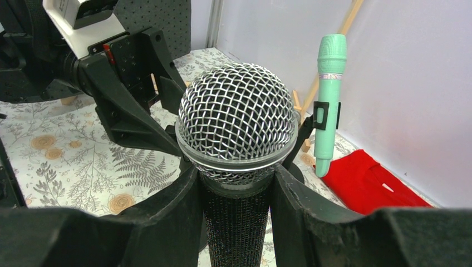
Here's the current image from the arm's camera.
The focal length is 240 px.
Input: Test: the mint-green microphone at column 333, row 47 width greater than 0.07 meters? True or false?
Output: false
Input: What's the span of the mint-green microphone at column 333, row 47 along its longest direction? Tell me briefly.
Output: It's about 0.235 meters long.
